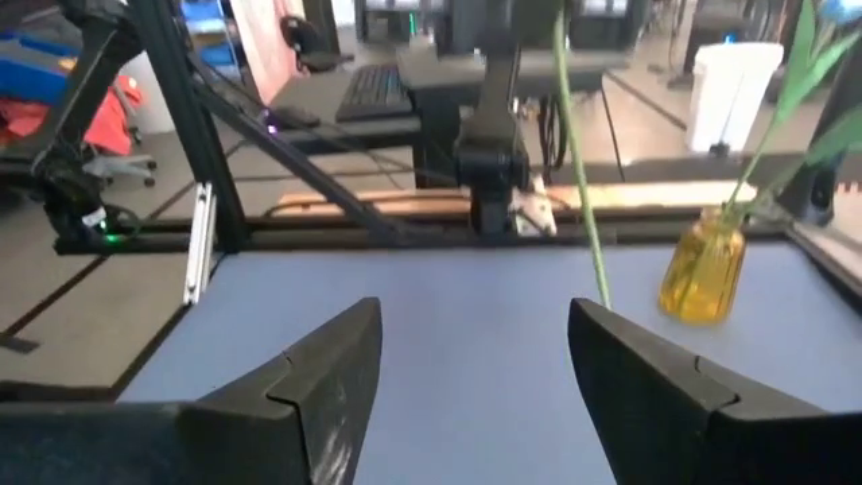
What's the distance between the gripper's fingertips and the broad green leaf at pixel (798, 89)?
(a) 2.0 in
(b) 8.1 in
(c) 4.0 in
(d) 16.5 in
d
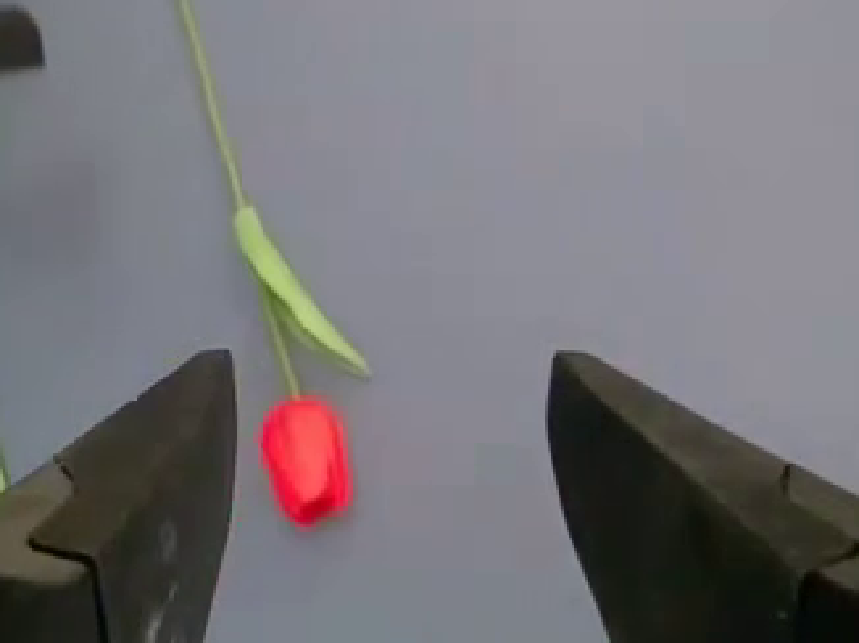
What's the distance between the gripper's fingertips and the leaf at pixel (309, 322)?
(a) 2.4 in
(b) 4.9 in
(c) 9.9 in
c
